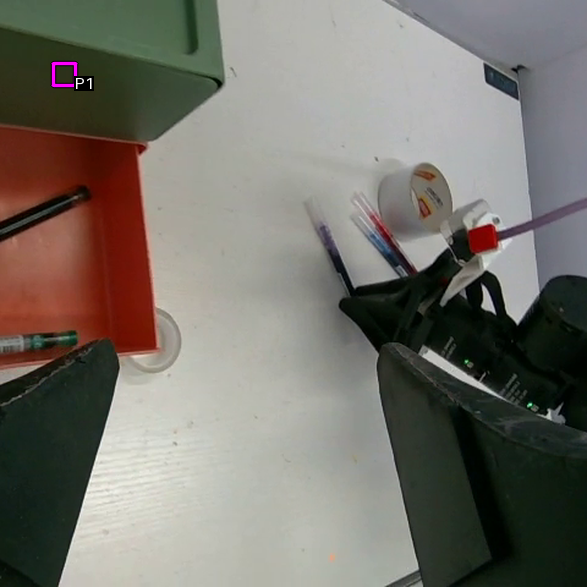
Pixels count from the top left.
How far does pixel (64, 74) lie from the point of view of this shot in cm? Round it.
16 cm
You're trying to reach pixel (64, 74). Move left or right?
left
